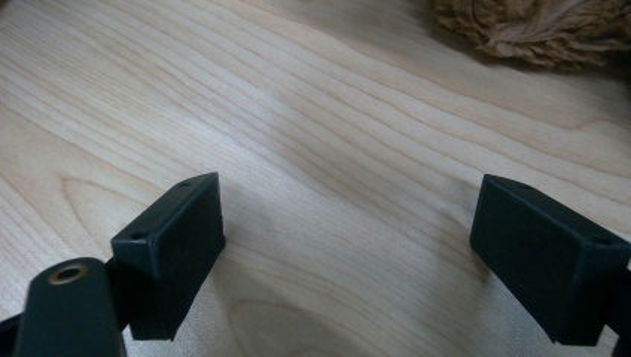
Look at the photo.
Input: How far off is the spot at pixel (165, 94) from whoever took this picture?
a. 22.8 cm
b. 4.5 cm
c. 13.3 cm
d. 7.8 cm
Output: c. 13.3 cm
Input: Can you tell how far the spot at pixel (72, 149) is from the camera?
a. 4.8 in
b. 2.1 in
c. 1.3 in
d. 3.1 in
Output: a. 4.8 in
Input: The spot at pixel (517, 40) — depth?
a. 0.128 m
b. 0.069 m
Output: a. 0.128 m
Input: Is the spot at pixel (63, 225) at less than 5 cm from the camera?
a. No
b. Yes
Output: a. No
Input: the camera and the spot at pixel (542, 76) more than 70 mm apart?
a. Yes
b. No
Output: a. Yes
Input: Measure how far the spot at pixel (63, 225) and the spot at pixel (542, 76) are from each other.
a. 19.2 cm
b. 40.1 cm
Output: a. 19.2 cm
